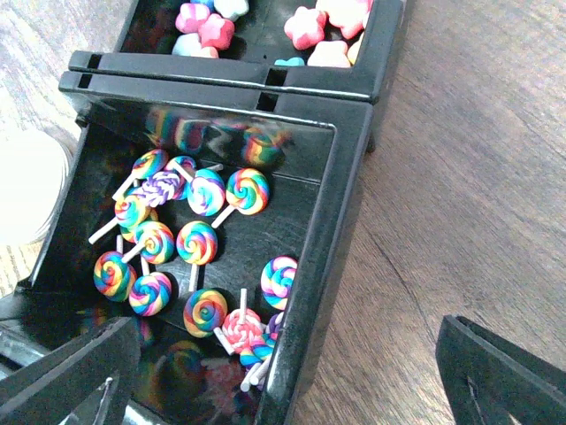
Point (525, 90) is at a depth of 6.4 inches.
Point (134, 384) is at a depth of 4.9 inches.
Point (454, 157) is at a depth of 6.6 inches.
